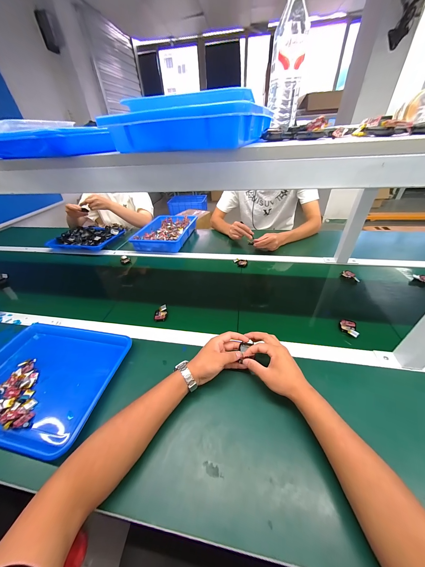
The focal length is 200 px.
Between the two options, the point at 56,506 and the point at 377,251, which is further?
the point at 377,251

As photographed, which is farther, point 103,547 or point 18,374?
point 103,547

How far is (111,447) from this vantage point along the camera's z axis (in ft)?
0.964

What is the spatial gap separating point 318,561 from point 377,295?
2.089 ft

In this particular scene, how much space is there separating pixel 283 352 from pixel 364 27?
2801 millimetres

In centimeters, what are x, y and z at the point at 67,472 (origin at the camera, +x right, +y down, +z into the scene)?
(-19.9, 25.9, 26.9)

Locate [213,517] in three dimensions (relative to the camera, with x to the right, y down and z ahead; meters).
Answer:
(0.001, 0.335, 0.280)

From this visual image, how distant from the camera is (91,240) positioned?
94.5cm

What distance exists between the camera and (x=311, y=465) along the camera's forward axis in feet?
1.020

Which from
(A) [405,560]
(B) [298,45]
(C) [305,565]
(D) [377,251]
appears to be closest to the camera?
(A) [405,560]

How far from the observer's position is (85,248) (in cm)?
91.7

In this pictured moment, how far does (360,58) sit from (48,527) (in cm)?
300.0

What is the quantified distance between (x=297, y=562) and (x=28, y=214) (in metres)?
2.390

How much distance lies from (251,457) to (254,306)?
93.4cm

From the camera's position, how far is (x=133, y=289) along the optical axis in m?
1.445

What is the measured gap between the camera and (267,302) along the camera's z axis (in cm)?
121.8

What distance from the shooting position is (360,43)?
1.642 metres

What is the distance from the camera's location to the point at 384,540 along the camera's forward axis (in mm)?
226

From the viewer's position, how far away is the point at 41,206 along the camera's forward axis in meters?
1.804

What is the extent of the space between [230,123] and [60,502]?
512 mm

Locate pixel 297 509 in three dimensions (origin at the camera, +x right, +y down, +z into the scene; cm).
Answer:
(12.2, 32.3, 28.0)

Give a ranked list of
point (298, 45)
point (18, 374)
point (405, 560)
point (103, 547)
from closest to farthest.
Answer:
1. point (405, 560)
2. point (298, 45)
3. point (18, 374)
4. point (103, 547)

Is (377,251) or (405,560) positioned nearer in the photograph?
(405,560)
